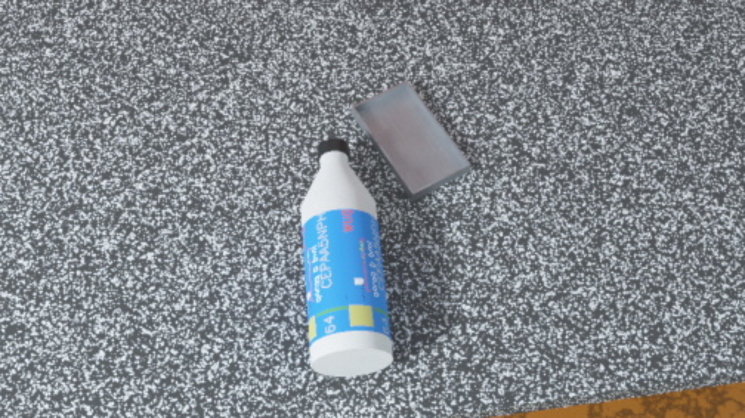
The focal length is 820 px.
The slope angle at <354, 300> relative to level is 11°.
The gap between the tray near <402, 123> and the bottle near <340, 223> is 3.5 cm.
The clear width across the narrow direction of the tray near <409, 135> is 6.1 cm.
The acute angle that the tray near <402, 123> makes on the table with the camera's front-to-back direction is 28°.
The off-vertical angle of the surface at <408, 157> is 90°.
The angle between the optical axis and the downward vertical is 30°.
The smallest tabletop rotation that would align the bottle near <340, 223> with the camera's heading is 3°.
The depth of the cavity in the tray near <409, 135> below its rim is 1.1 cm.
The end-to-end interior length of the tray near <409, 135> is 11.4 cm.
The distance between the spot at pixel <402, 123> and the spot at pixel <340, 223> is 17.3 cm.
